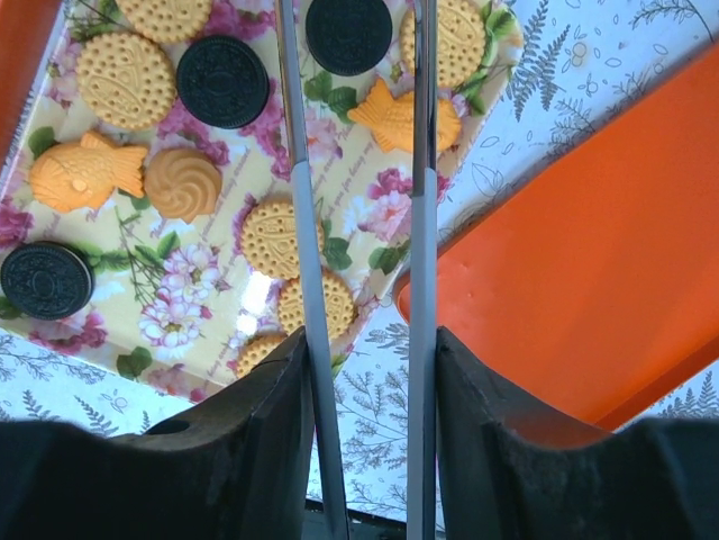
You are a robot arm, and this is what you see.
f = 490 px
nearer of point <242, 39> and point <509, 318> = point <242, 39>
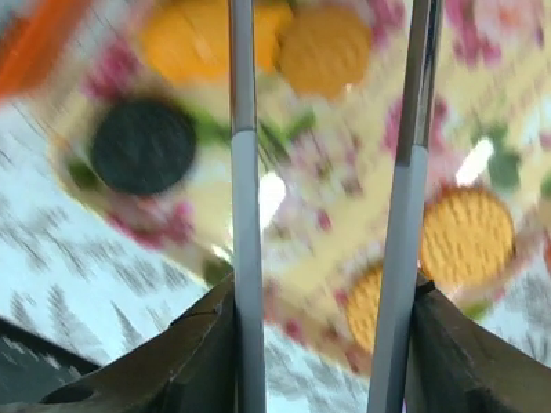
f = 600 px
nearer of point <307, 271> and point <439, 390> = point <439, 390>
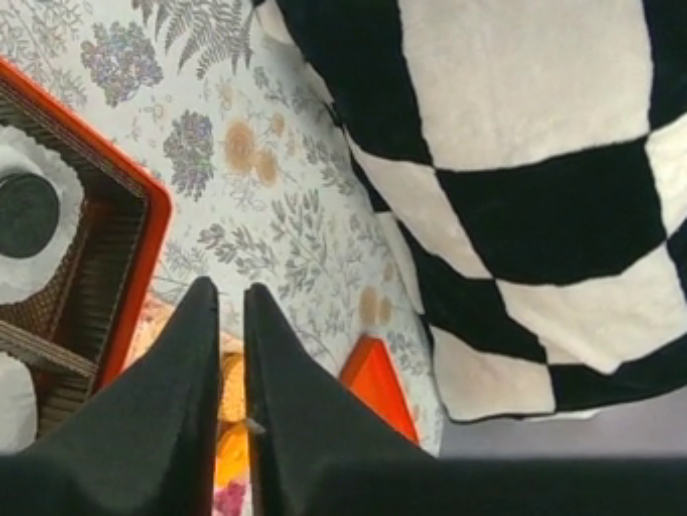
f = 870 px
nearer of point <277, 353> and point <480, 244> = point <277, 353>
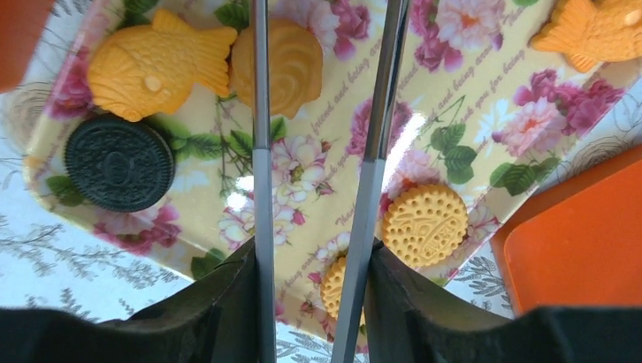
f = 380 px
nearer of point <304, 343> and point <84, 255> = point <84, 255>
